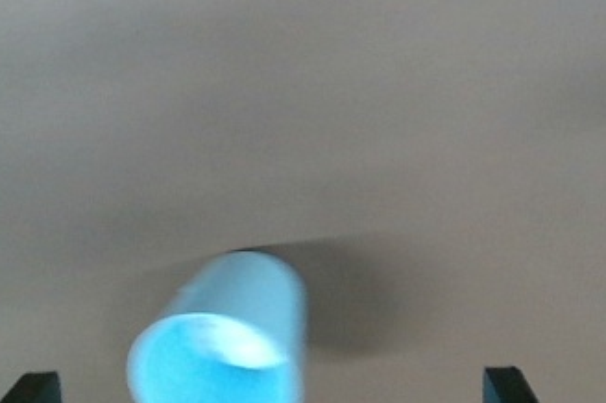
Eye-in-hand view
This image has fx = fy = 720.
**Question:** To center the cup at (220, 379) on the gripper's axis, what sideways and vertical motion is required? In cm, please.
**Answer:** Go 3.8 centimetres left and 8.9 centimetres down.

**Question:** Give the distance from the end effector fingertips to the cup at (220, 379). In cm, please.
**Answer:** It's 20.0 centimetres.

